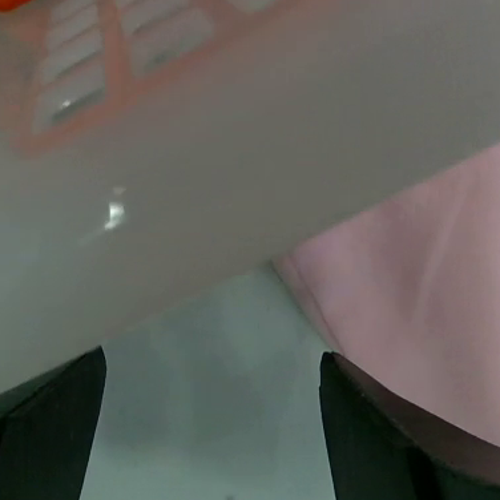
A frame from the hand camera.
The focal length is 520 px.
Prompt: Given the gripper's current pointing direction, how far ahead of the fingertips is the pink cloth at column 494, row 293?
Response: 3.0 centimeters

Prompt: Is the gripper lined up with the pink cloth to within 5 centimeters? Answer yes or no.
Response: No

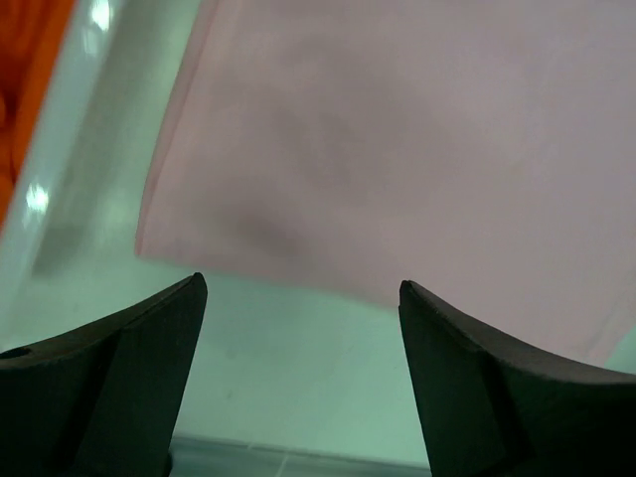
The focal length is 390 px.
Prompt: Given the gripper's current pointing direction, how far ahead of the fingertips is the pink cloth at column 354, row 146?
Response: 17.2 centimeters

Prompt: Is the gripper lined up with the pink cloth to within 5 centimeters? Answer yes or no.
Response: No

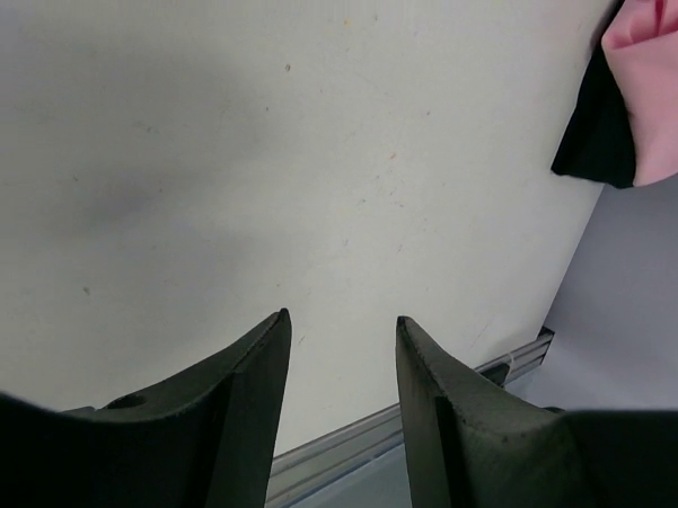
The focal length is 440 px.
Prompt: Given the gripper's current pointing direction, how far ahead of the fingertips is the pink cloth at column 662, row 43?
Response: 34.2 centimeters

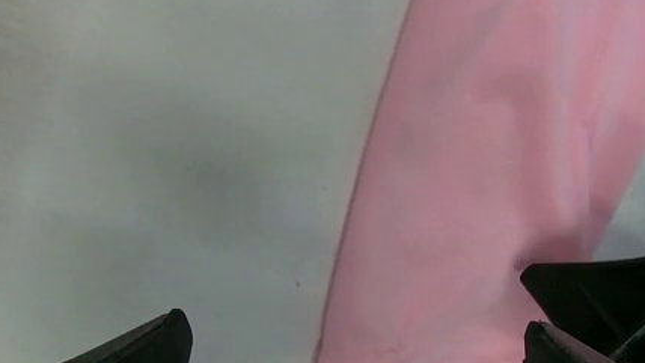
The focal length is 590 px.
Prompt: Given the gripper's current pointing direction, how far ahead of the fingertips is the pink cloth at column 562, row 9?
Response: 22.1 centimeters

